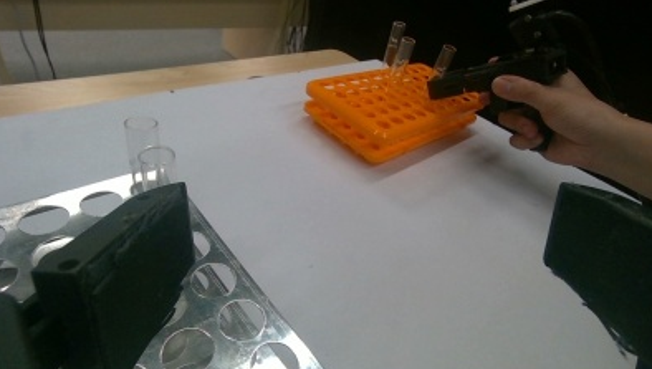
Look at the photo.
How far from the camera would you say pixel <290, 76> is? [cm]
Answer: About 53.1 cm from the camera.
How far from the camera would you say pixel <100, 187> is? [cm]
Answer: About 18.6 cm from the camera.
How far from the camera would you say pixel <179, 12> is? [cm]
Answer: About 151.0 cm from the camera.
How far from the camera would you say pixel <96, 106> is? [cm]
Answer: About 36.9 cm from the camera.
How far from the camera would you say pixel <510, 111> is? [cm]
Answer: About 40.3 cm from the camera.
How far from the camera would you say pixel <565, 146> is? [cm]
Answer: About 38.0 cm from the camera.
